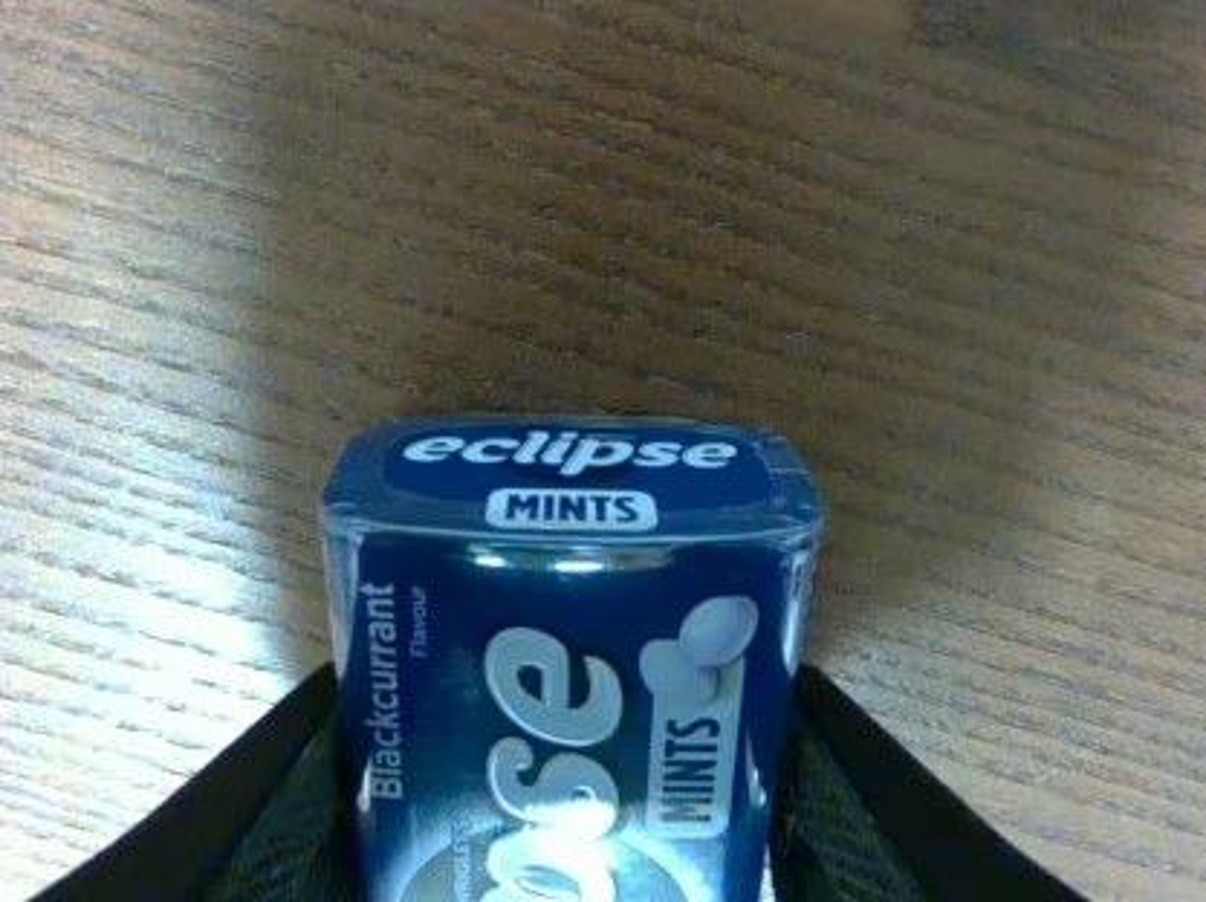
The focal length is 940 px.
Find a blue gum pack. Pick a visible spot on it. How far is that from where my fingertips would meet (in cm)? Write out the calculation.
Where the fingertips would meet: at (552, 715), depth ≈ 9.5 cm
Blue gum pack: at (571, 553), depth ≈ 7.0 cm
Forward = object depth − fingertip depth = 7.0 − 9.5 = -2.5 cm
Right of the fingertips ≈ 0.2 cm
Down from the fingertips ≈ -2.1 cm
Distance = √(forward² + right² + down²) = √((-2.5)² + 0.2² + (-2.1)²) = 3.3 cm
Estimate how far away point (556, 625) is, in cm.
7.2
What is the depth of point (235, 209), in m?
0.088
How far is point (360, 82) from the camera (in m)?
0.084
